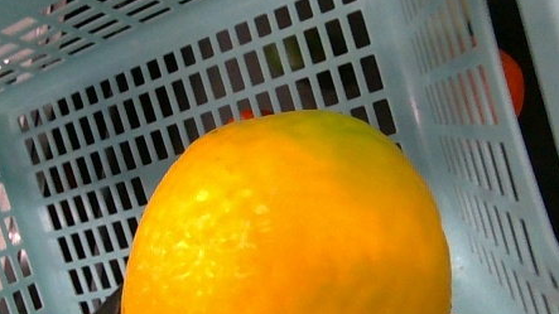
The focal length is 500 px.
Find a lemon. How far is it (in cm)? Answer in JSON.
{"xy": [285, 299], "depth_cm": 6.4}
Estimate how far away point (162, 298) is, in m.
0.070
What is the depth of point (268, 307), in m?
0.064
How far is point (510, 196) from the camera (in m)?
0.194
